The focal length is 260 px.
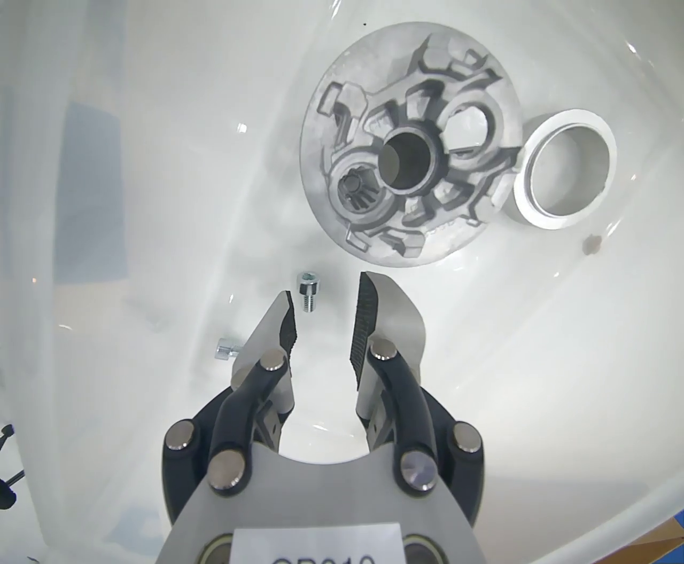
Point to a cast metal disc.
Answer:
(374, 123)

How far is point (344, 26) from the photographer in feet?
0.316

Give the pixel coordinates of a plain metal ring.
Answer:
(561, 121)

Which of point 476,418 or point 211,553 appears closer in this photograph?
point 211,553

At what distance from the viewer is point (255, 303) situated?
0.146 m

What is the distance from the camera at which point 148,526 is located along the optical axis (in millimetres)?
256

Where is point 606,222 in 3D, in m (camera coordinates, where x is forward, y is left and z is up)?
(0.128, -0.145, 0.029)

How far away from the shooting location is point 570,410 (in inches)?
7.44

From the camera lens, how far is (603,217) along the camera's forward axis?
12.7 centimetres

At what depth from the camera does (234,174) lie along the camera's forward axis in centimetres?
11.8

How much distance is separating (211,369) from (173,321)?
39 mm

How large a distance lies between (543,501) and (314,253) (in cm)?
34.9

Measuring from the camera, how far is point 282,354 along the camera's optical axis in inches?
3.37

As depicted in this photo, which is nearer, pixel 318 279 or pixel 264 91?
pixel 264 91

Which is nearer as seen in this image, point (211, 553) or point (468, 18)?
point (211, 553)

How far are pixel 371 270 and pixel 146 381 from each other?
0.538 feet

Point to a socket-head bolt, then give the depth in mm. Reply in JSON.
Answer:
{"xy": [307, 291], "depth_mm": 141}

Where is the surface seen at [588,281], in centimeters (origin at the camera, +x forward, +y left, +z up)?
(14.3, -14.8, -0.3)

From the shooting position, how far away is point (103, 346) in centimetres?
15.7

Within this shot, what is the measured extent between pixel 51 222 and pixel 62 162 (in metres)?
0.033
